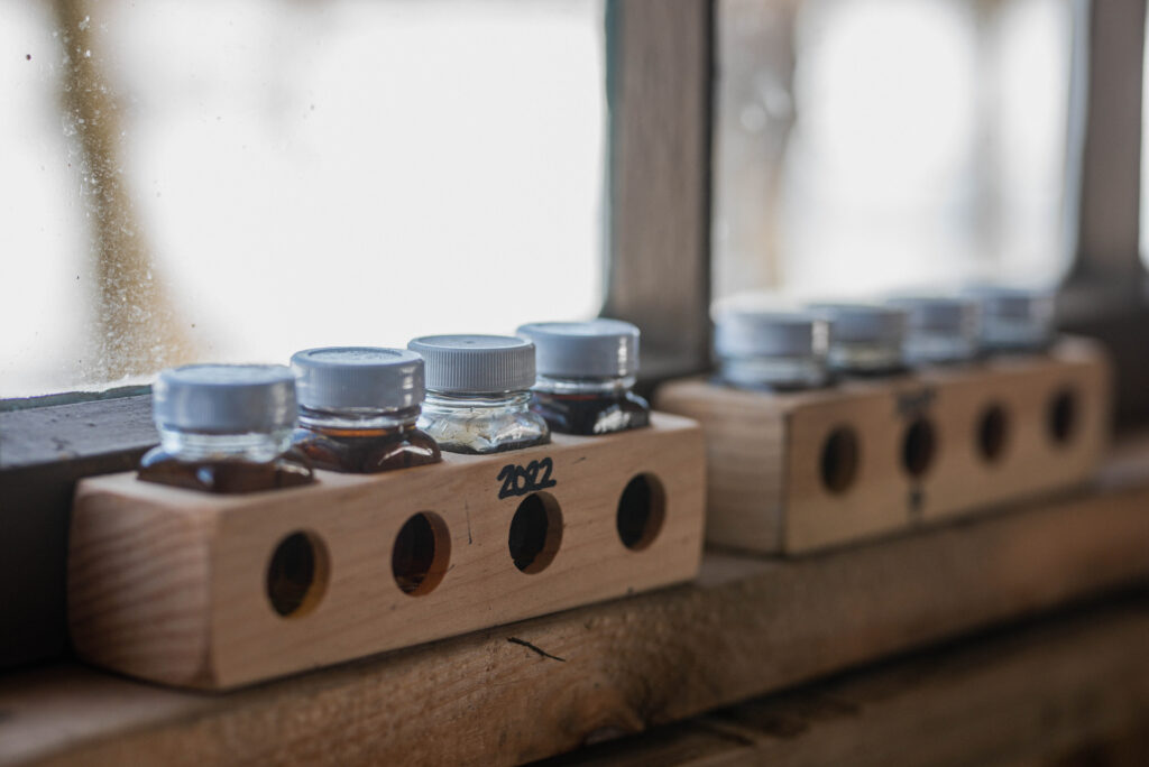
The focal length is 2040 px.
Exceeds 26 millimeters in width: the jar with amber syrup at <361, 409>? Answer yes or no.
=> Yes
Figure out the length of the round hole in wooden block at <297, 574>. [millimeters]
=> 25 millimeters
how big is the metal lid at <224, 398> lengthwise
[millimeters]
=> 38 millimeters
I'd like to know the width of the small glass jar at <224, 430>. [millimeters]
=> 36 millimeters
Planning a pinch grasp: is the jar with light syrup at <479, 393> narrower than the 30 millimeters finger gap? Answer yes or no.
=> No
